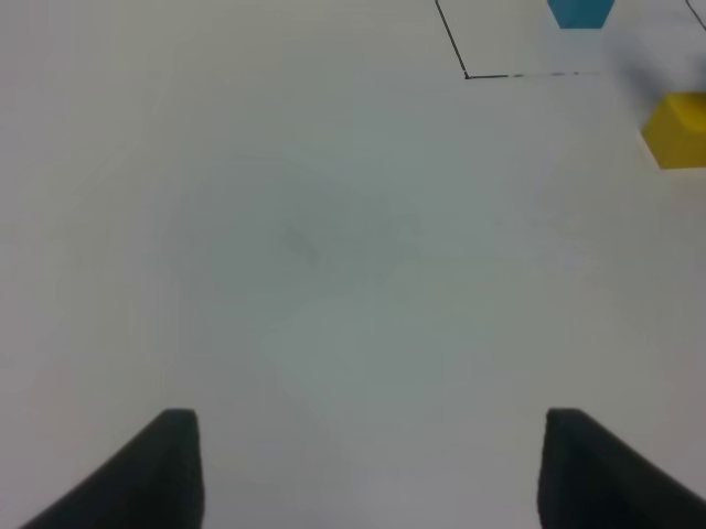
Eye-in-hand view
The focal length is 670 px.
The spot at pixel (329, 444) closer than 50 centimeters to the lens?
yes
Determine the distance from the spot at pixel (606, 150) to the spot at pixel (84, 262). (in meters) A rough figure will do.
Just about 0.37 meters.
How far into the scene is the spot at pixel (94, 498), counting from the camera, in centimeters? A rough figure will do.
The spot at pixel (94, 498) sits about 9 centimeters away.
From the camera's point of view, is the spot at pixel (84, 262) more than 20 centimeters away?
yes
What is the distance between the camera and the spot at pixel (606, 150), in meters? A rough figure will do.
It's about 0.50 meters away.
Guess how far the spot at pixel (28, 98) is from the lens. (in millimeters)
Close to 462 millimeters.
